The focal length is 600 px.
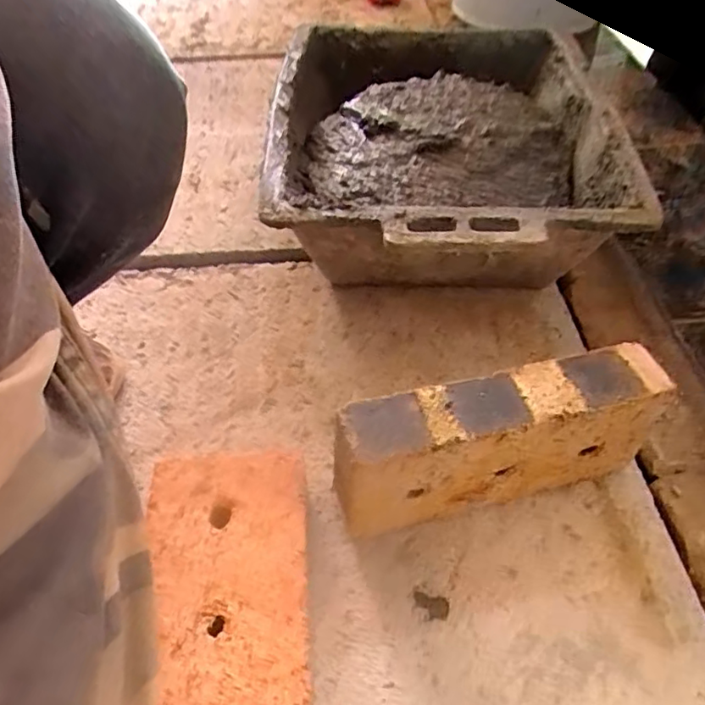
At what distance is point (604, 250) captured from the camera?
0.668 metres

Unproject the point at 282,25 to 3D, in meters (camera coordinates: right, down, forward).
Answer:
(-0.123, -0.573, 1.045)

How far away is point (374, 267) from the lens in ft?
1.951

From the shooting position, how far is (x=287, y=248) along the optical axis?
26.80 inches

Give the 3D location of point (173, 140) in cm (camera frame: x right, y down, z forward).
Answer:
(-7.8, -9.3, 26.0)

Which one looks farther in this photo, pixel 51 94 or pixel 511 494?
pixel 511 494

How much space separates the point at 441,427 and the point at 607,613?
18.5cm

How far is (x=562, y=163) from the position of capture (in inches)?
25.07

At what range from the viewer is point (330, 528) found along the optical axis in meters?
0.461

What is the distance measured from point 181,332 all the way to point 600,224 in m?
0.405

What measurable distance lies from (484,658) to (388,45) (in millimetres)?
676

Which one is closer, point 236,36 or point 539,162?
point 539,162

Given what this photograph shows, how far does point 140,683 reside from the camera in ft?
0.754

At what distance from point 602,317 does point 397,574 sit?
0.341 meters

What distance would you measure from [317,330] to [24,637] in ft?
1.437

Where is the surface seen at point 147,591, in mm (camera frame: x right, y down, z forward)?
(-82, 95, 237)

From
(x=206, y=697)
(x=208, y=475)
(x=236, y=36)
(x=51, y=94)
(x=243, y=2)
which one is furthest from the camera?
(x=243, y=2)

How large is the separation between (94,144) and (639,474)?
470mm

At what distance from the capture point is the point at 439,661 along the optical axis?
400mm

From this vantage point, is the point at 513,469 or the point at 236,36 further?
the point at 236,36

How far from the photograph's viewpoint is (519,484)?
0.454m

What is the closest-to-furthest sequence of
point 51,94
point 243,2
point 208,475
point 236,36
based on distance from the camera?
point 51,94, point 208,475, point 236,36, point 243,2

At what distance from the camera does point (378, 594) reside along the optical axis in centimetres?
42.7
